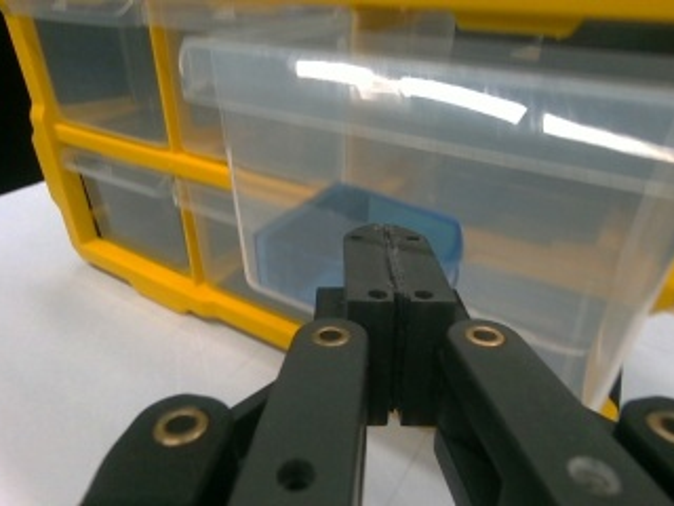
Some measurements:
Of point (498, 367) and point (83, 363), the camera is farther from point (83, 363).
Along the camera's viewing axis, point (45, 327) is thirteen inches out.
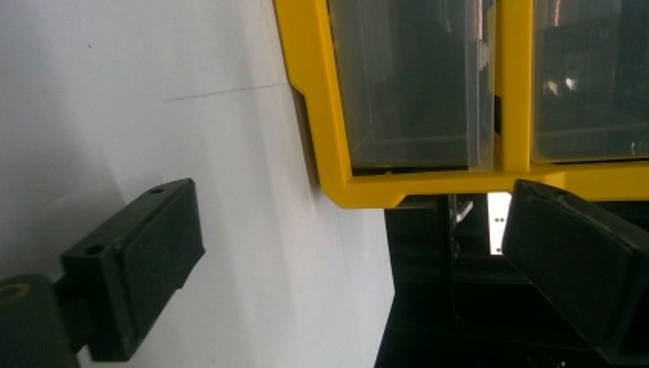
Of point (65, 193) and point (260, 310), the camera is farther from point (260, 310).
Along the camera's viewing axis, point (591, 114) is six inches out.
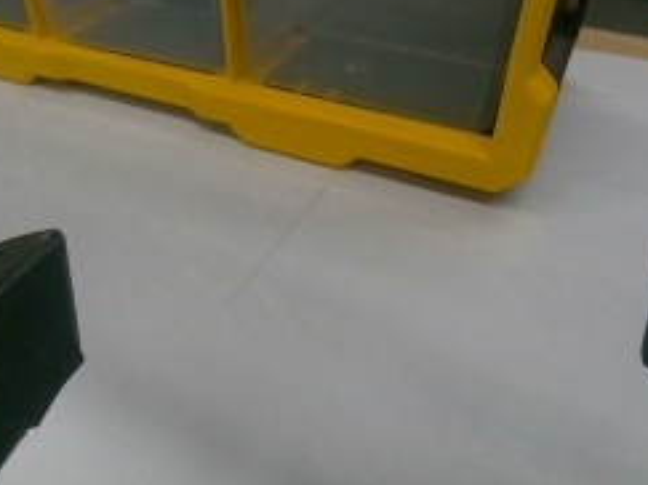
Of point (446, 382) and point (364, 203), the camera is farther from point (364, 203).
Along the camera's viewing axis, point (598, 401) is seven inches out.
